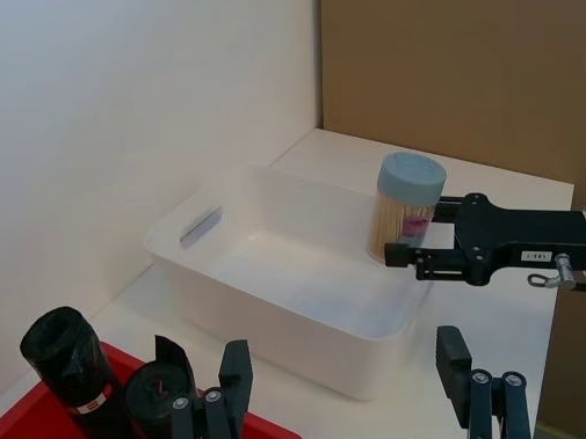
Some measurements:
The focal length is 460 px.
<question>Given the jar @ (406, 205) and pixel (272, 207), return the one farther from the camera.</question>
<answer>pixel (272, 207)</answer>
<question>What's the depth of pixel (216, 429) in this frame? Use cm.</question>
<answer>15.4</answer>
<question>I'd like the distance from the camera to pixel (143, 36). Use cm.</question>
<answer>52.1</answer>
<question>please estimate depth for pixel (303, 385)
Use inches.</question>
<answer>19.0</answer>
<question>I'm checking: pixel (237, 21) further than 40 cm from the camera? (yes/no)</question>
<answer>yes</answer>
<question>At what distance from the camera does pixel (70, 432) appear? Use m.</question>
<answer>0.451</answer>
